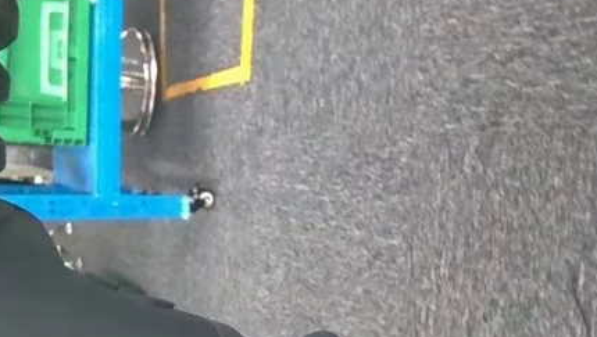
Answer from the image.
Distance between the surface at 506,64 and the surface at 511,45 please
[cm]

about 1.7 cm

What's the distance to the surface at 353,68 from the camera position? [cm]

about 69.5 cm

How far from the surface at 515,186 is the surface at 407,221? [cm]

about 14.1 cm

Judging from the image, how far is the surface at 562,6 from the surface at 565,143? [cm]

about 11.1 cm

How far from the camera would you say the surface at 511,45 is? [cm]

about 50.5 cm

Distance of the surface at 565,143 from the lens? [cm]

about 45.2 cm

